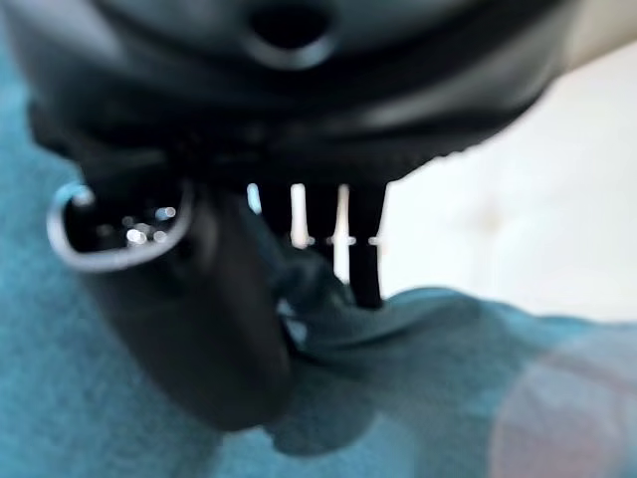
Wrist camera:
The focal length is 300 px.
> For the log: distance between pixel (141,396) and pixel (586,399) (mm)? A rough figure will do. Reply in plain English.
Around 122 mm.
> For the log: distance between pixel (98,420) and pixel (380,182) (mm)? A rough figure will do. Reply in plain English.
Around 82 mm.
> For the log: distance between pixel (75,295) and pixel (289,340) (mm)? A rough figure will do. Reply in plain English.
Around 53 mm.
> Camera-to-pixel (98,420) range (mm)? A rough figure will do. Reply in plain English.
Close to 65 mm.
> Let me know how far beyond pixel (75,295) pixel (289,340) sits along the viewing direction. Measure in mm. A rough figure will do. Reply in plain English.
By about 20 mm.
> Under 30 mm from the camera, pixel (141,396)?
No
